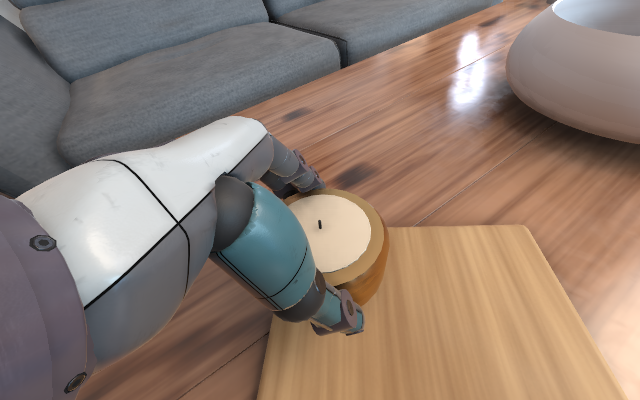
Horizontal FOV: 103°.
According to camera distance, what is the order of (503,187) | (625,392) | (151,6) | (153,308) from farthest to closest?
1. (151,6)
2. (503,187)
3. (625,392)
4. (153,308)

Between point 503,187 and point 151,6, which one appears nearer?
point 503,187

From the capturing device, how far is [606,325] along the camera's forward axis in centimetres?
22.6

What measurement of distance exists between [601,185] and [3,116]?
3.775 ft

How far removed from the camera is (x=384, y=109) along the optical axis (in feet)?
1.76

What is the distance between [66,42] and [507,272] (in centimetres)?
144.6

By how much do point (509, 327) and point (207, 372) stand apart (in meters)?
0.28

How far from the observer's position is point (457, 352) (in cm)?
21.3

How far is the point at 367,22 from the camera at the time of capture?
0.96 m

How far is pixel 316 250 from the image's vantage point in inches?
7.42

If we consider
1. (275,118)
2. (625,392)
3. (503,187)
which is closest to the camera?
(625,392)

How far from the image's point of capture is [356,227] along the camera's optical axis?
201 millimetres

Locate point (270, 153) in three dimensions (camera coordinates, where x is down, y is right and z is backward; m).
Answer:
(-0.026, -0.027, -0.141)

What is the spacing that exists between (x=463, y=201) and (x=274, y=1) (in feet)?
4.41

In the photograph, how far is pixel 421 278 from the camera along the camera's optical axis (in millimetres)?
260

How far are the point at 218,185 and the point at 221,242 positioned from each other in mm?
21

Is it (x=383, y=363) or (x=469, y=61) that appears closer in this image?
(x=383, y=363)

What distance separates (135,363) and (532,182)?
524 mm

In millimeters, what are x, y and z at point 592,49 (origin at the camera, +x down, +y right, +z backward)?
(-194, 351, -327)

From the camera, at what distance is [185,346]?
265mm

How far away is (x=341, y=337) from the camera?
23.3 cm

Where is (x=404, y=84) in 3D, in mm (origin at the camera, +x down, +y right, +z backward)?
(-273, 200, -601)

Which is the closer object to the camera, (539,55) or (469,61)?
(539,55)
